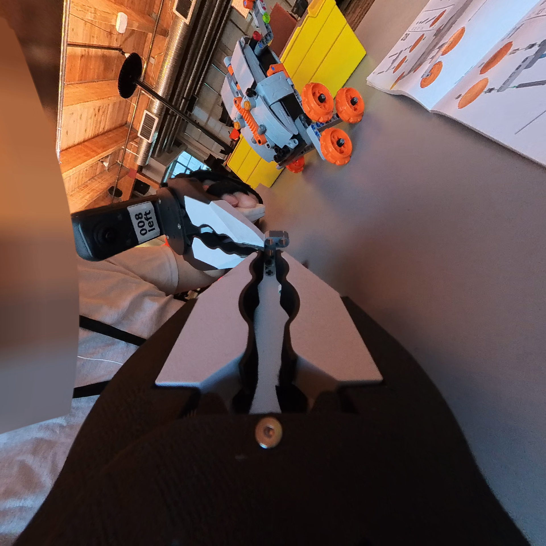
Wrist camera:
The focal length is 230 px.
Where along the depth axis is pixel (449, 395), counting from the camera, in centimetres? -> 9.0
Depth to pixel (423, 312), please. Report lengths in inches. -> 4.4
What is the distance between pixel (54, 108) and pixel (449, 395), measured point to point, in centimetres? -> 366.2
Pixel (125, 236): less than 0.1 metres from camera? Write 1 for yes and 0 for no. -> 0
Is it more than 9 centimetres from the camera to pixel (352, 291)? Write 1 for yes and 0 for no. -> 1
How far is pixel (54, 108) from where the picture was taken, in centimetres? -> 234.3
